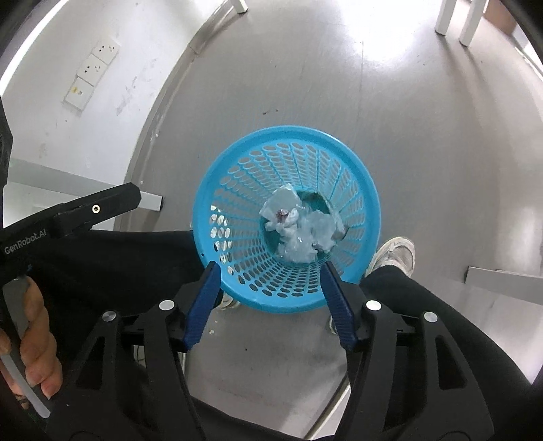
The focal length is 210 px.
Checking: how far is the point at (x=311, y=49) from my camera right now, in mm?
568
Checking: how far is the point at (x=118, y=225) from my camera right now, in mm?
628
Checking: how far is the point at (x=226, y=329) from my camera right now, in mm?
528
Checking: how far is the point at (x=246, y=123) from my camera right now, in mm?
589
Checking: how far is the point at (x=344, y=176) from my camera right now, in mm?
308
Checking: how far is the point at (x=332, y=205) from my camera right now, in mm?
467
